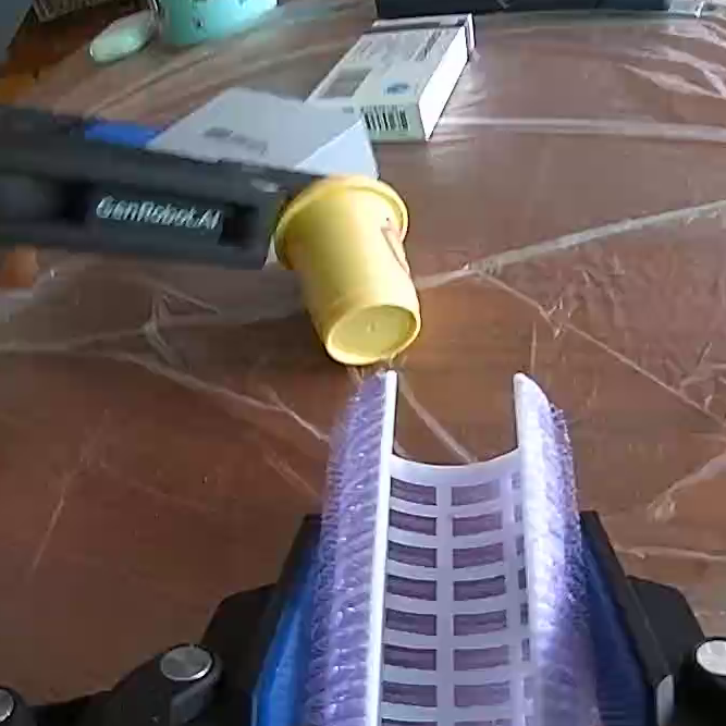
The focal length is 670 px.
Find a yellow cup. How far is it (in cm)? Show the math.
Pixel: (343, 230)
Edges: (334, 176), (358, 363)
Size in the image = sqrt((358 - 334)^2 + (363 - 176)^2) = 189 px
Physical size: about 4.8 cm
Depth = focal length * physical size / size in the image = 670 * 4.8 / 189 = 17.0 cm
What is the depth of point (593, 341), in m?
0.161
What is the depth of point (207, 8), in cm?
34.4
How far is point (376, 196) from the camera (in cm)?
16.7
